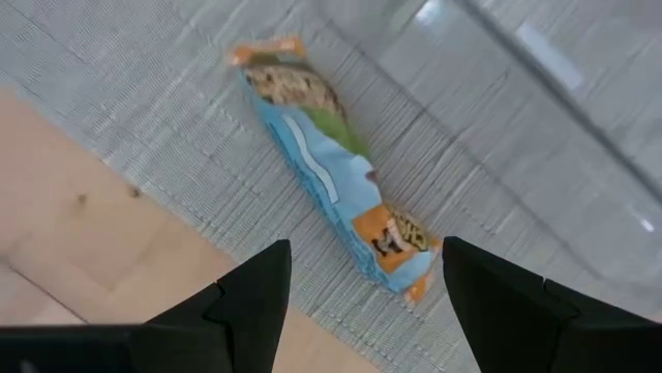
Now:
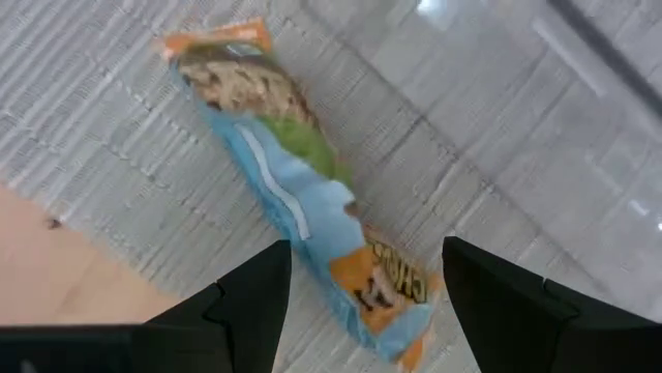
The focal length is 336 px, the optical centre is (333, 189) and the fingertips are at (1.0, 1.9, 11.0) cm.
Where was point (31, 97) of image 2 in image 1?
[120, 95]
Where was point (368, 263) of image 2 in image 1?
[384, 216]
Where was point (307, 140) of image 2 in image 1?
[338, 126]
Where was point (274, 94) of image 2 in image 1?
[314, 91]
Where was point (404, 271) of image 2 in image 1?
[411, 227]
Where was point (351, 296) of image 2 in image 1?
[369, 245]
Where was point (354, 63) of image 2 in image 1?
[370, 68]
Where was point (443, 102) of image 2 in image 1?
[439, 99]
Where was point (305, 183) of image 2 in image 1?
[335, 158]
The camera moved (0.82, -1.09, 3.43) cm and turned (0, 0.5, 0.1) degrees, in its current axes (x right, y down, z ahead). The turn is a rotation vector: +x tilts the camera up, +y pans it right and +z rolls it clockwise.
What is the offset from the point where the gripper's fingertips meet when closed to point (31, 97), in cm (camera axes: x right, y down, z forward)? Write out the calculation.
In image 1: (120, 95)
Lens distortion: small
Corrected for the turn = (120, 95) rotated by (0, -0.5, -0.1) degrees = (116, 95)
Shift in x = 116 − 31 = 85 px
Pixels from centre = 116 − 333 = -217 px
Depth = (focal length × move right − pixels from centre × move ahead) ÷ shift = (336 × 0.82 − (-217) × 3.43) ÷ 85 = (275.52 − (-744.31)) ÷ 85 = 1019.83 ÷ 85 = 12.0 cm
Right of the camera = (x − centre x) × depth ÷ focal length = (31 − 333) × 12.0 ÷ 336 = -10.8 cm
Down from the camera = (y − centre y) × depth ÷ focal length = (97 − 189) × 12.0 ÷ 336 = -3.3 cm
From the fingertips = (right, down, depth) − fingertips = (-10.8, -3.3, 12.0) − (1.0, 1.9, 11.0) = (-11.8, -5.2, 1.0) cm
Would closing now pinch that exact spot? no
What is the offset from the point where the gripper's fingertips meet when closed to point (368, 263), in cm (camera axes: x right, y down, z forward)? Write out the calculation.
In image 1: (384, 216)
Lens distortion: small
Corrected for the turn = (384, 216) rotated by (0, -0.5, -0.1) degrees = (381, 216)
Shift in y = 216 − 263 = -47 px
Pixels from centre = 216 − 189 = 27 px
Depth = (focal length × move down − pixels from centre × move ahead) ÷ shift = (336 × (-1.09) − 27 × 3.43) ÷ (-47) = (-366.24 − 92.61) ÷ (-47) = -458.85 ÷ (-47) = 9.8 cm
Right of the camera = (x − centre x) × depth ÷ focal length = (368 − 333) × 9.8 ÷ 336 = 1.0 cm
Down from the camera = (y − centre y) × depth ÷ focal length = (263 − 189) × 9.8 ÷ 336 = 2.2 cm
From the fingertips = (right, down, depth) − fingertips = (1.0, 2.2, 9.8) − (1.0, 1.9, 11.0) = (0.0, 0.3, -1.2) cm
Would closing now pinch that exact spot? yes
